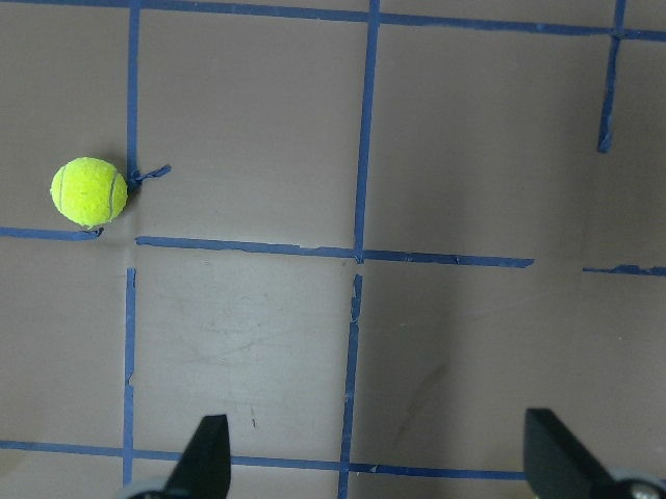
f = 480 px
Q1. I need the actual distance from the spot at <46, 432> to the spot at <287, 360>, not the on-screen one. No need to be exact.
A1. 11 inches.

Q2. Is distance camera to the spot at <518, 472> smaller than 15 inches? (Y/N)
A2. N.

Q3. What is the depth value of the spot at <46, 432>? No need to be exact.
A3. 21 inches.

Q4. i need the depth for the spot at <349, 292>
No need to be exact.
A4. 20 inches.

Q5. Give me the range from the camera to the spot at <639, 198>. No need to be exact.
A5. 20 inches.

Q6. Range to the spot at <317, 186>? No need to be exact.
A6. 20 inches.

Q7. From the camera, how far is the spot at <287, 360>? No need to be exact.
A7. 21 inches.

